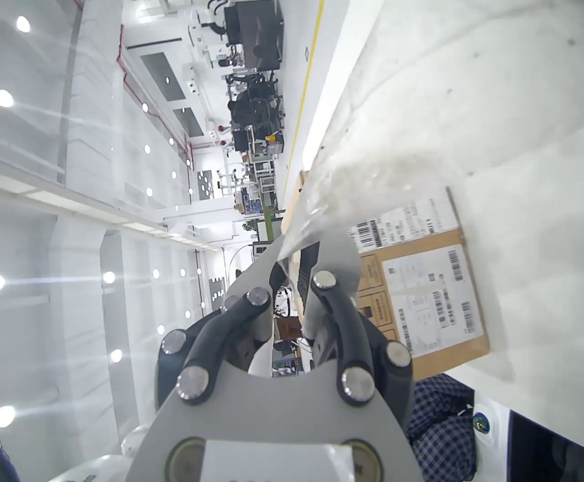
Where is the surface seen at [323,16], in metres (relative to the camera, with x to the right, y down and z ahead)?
(0.380, -1.915, 1.832)

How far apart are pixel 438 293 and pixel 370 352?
196 millimetres

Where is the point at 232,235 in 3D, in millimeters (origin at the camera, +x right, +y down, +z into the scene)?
(-1617, 182, 7074)

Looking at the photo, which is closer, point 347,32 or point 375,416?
point 375,416

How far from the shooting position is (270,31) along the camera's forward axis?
3205 millimetres

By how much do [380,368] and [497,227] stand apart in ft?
0.674

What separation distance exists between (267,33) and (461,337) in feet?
14.399

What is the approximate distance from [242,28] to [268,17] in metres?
0.437

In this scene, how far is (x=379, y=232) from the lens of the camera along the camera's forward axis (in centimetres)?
21.9

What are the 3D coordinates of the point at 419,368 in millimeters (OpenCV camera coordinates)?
(134, 135, 197)

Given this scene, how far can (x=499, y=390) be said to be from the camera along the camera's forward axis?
0.196 meters

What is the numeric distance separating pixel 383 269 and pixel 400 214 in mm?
60

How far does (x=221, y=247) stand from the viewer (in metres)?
7.219

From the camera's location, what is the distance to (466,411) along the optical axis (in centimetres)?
57.2

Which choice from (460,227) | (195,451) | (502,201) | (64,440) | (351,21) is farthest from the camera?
(64,440)

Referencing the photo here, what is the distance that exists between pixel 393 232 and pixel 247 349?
194 mm

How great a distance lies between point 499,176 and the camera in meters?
0.170

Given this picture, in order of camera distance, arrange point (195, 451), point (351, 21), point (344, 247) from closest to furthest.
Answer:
point (195, 451)
point (344, 247)
point (351, 21)

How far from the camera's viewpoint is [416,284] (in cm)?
21.1

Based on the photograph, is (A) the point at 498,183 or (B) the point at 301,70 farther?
(B) the point at 301,70

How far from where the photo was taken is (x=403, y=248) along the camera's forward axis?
217 millimetres

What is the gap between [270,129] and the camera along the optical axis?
172.49 inches

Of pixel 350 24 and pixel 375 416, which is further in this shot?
pixel 350 24
